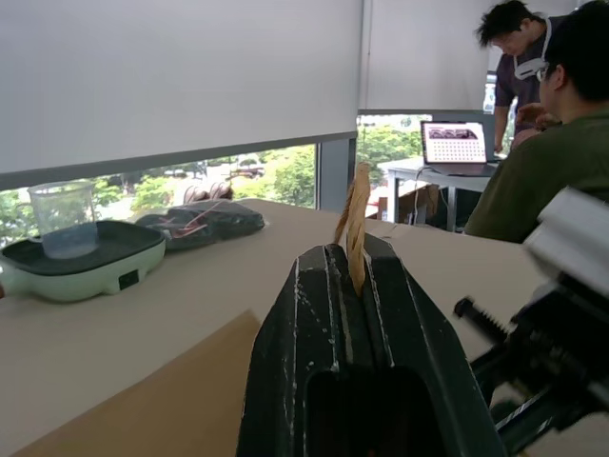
1. What's the distance to the spot at (505, 432) from the camera position?
153 mm.
2. Out of the spot at (425, 149) and the spot at (85, 277), which is closer in?
The spot at (85, 277).
3. Give me the depth of the spot at (235, 211).
689 mm.
4. Checking: how far is the spot at (317, 123) from my camera right now?
1343 mm.
5. Range to the spot at (306, 283)?
70 mm.
6. What's the camera's distance to the spot at (499, 351)?
189 mm.
